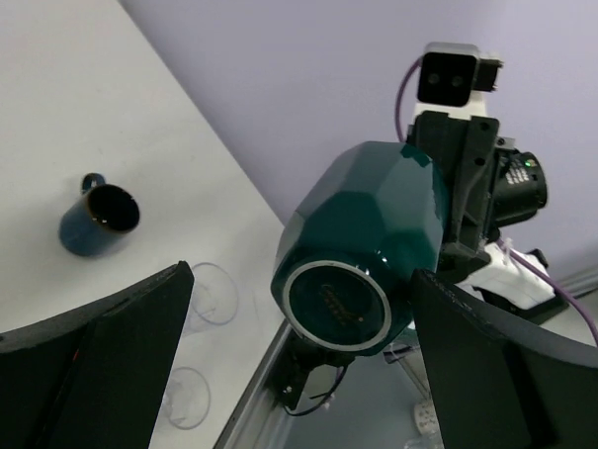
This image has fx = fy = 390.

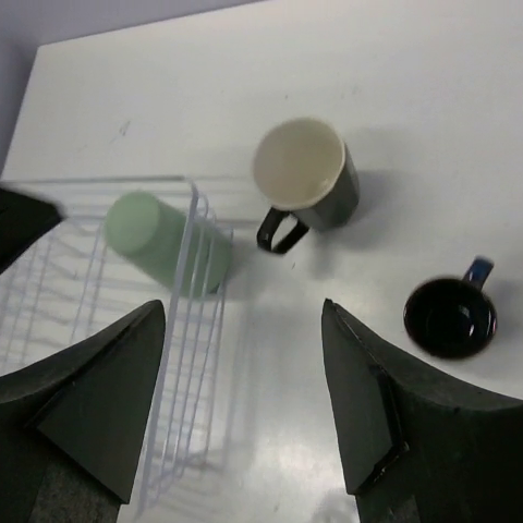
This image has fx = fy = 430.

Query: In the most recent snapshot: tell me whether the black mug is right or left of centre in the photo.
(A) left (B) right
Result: B
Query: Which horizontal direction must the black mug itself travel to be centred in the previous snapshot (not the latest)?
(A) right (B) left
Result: A
